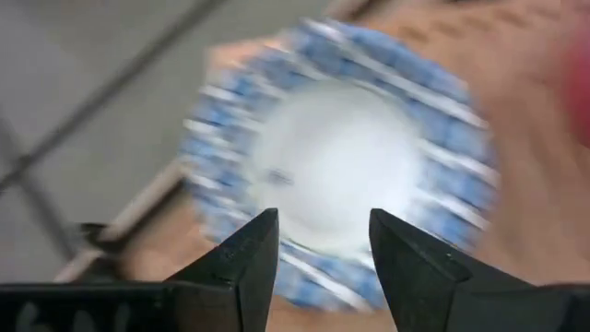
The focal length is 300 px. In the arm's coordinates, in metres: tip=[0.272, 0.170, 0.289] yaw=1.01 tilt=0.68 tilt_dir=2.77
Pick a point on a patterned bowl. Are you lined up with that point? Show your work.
Patterned bowl: at (335, 53)
Going straight down, the gripper lands at: (335, 243)
Gap right in the picture: about 0.006 m
Gap up in the picture: about 0.142 m
Picture right, in the arm's axes = (cos(yaw), sin(yaw)) = (cos(1.01), sin(1.01)) = (0.532, 0.847)
Picture up, in the arm's axes = (-sin(yaw), cos(yaw)) = (-0.847, 0.532)
Move = gap right * picture right + gap up * picture up = 0.006 * (0.532, 0.847) + 0.142 * (-0.847, 0.532) = (-0.117, 0.081) m
Goal = tip + move = (0.272, 0.170) + (-0.117, 0.081) = (0.155, 0.251) m
Distance to move = sqrt((-0.117)^2 + 0.081^2) = 0.142 m
Lined up (within 0.02 m)? 0.142 >= 0.02, so no
